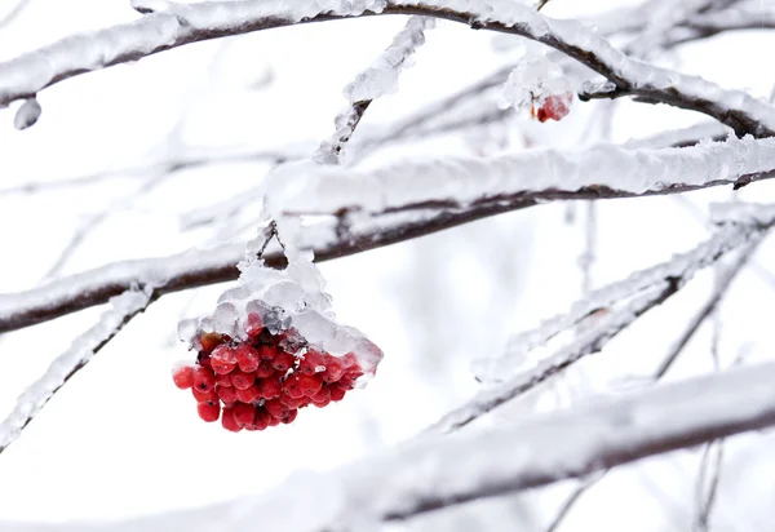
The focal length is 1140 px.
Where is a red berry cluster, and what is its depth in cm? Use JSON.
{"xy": [262, 377], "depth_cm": 46.3}
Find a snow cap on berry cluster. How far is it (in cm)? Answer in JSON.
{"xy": [286, 307], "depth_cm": 44.1}
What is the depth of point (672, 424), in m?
0.269
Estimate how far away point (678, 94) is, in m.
0.438
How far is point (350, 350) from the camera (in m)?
0.458
